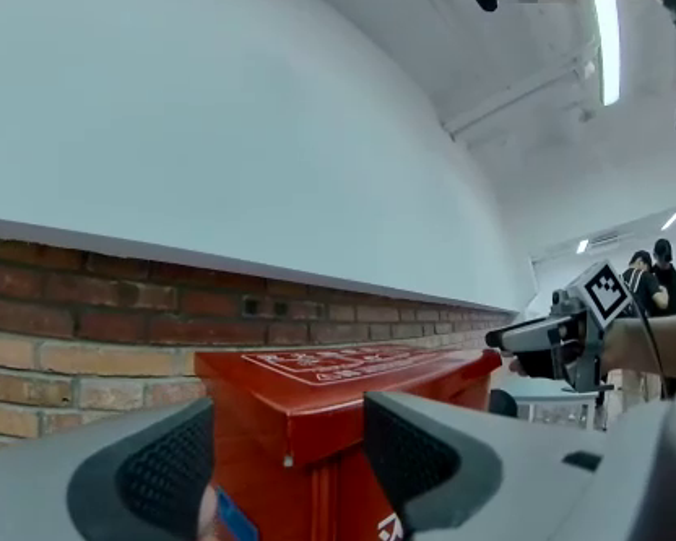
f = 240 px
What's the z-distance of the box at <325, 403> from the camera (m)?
roughly 0.113 m
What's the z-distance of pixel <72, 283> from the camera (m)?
roughly 0.261 m
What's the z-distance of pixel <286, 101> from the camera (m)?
roughly 0.538 m
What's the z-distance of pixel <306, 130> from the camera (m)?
roughly 0.557 m
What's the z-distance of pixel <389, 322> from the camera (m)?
roughly 0.849 m
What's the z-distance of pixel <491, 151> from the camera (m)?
roughly 2.565 m
